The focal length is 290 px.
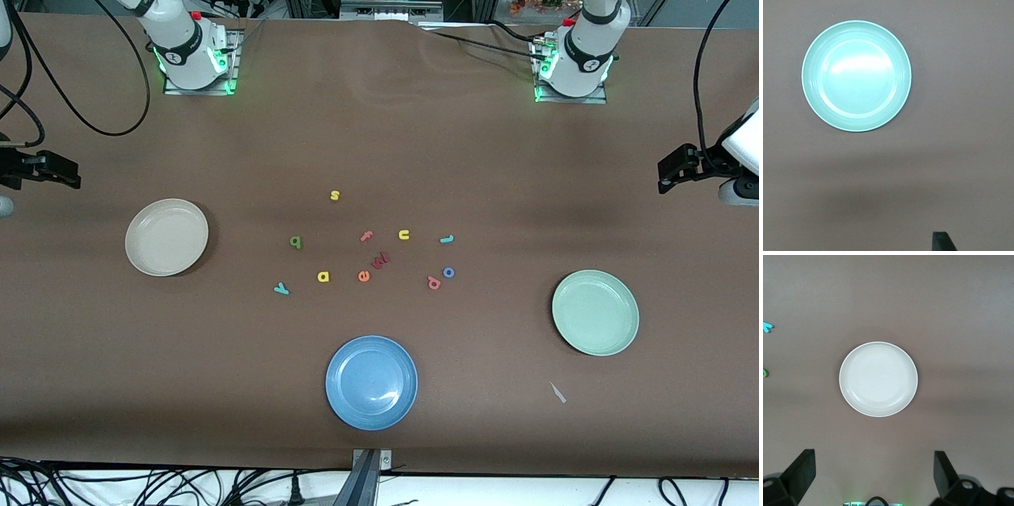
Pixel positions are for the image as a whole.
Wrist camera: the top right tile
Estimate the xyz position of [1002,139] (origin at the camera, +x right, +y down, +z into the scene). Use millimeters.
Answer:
(217, 27, 575)

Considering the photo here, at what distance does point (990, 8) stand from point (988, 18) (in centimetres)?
1.7

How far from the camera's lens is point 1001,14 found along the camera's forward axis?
0.550 m

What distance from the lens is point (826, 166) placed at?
0.558m

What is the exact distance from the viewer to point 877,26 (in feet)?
1.676

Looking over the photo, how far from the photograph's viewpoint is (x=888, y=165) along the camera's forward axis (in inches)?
22.25

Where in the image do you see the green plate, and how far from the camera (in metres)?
[856, 76], 0.540 metres

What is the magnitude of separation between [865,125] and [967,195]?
0.243m

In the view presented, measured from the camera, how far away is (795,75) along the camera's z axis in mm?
536

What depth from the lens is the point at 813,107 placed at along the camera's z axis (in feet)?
1.711

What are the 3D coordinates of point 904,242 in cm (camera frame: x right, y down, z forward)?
(3.2, 23.4, 58.3)

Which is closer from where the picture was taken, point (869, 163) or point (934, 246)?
point (934, 246)

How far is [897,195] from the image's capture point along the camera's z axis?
0.572 meters

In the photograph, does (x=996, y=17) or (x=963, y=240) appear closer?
(x=996, y=17)

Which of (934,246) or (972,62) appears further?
(972,62)

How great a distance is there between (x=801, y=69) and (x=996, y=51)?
367mm

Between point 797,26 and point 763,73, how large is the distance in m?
0.109

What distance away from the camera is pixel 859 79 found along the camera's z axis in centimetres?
54.1
